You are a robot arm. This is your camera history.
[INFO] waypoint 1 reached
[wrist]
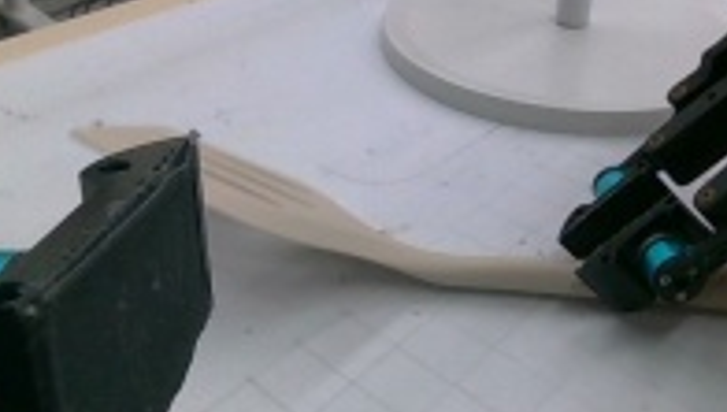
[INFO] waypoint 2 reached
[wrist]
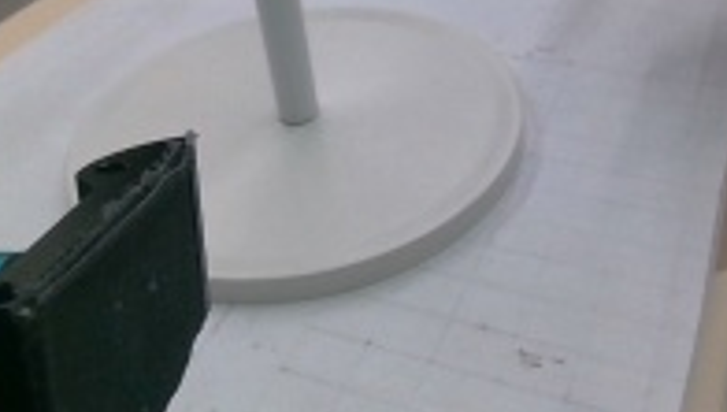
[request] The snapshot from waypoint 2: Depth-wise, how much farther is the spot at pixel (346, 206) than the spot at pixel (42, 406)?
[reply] Approx. 0.257 m.
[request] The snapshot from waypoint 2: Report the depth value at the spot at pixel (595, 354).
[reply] Approx. 0.271 m.
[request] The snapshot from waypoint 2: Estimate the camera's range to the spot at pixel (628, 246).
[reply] Approx. 0.305 m.
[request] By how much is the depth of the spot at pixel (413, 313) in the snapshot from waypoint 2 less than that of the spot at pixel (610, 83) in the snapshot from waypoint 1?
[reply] 0.081 m.
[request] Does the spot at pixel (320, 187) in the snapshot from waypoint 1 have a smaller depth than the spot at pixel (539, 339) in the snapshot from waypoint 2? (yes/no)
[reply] No.
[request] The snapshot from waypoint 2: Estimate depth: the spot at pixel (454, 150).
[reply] Approx. 0.345 m.
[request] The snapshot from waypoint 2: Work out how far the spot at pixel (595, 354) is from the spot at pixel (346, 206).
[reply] Approx. 0.113 m.
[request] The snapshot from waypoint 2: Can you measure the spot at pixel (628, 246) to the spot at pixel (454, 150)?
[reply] Approx. 0.085 m.
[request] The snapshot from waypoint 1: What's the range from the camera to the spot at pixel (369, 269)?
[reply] Approx. 0.291 m.
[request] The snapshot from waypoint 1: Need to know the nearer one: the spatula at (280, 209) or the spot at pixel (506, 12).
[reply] The spatula at (280, 209).
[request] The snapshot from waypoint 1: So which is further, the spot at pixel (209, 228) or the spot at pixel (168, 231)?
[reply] The spot at pixel (209, 228).
